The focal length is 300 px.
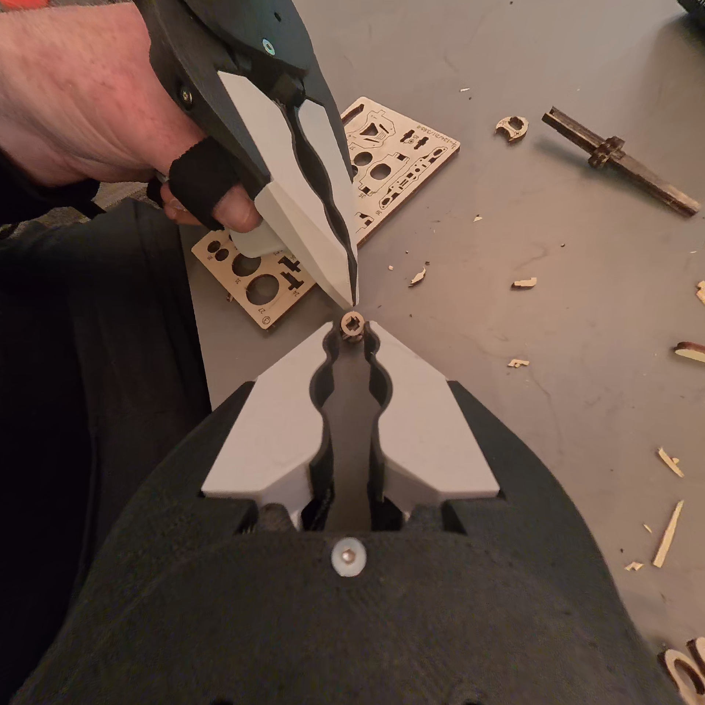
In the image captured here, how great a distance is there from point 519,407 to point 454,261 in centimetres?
8.5

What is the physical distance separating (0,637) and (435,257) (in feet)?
0.976

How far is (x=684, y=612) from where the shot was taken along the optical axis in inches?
4.24

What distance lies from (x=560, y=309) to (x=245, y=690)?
0.173m

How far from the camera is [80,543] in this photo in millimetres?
170

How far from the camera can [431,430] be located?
0.256 ft

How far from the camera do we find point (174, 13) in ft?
0.330

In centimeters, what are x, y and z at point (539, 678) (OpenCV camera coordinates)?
(2.4, 4.2, 3.8)

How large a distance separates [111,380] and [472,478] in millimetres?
234

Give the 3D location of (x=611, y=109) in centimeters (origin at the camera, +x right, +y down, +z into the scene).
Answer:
(15.2, -14.2, 17.3)

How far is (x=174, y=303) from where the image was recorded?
0.211 meters

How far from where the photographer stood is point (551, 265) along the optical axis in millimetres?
155

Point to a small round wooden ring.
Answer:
[350,329]

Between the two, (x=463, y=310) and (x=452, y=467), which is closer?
(x=452, y=467)

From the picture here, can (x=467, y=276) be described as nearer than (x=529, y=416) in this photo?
No

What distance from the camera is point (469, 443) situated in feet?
0.244

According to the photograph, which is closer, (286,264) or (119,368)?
(286,264)

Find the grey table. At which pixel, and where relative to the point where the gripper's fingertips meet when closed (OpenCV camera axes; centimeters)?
(496, 343), offset (7.2, 1.0, -0.3)

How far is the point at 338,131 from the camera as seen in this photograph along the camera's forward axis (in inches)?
6.25

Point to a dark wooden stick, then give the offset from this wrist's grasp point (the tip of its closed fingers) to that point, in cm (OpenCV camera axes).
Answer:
[621, 166], offset (13.9, -8.2, 0.1)
